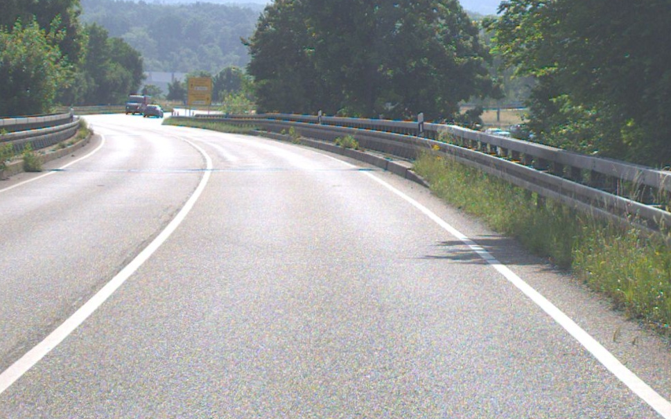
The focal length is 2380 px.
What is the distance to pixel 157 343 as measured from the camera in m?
15.1

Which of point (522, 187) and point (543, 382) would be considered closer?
point (543, 382)

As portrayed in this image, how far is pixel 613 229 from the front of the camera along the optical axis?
22391 mm

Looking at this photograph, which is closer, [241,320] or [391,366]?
[391,366]

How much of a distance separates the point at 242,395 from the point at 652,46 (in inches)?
679

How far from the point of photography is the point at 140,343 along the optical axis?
595 inches

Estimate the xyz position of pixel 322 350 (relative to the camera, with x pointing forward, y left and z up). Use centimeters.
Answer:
(1494, 8, -88)

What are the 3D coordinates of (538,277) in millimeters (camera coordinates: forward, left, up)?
(21348, -1828, -608)

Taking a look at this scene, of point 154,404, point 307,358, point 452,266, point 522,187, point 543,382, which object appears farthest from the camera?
point 522,187

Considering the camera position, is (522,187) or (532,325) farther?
(522,187)

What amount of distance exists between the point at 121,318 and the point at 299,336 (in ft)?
5.29

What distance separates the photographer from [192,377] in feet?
43.9

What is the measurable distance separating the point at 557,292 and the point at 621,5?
948cm

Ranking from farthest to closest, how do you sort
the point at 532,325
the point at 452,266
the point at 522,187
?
the point at 522,187
the point at 452,266
the point at 532,325

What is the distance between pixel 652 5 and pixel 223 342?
14.4 m

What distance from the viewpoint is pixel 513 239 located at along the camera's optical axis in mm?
27400

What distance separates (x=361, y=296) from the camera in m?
19.2

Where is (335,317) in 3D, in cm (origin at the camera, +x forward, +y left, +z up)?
(1720, 0, -78)

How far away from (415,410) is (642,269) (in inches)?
258

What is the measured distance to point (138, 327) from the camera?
16.3 meters

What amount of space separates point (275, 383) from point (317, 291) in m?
6.30

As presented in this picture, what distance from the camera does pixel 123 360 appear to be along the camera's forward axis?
14.1 meters

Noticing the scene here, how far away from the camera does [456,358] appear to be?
14669mm
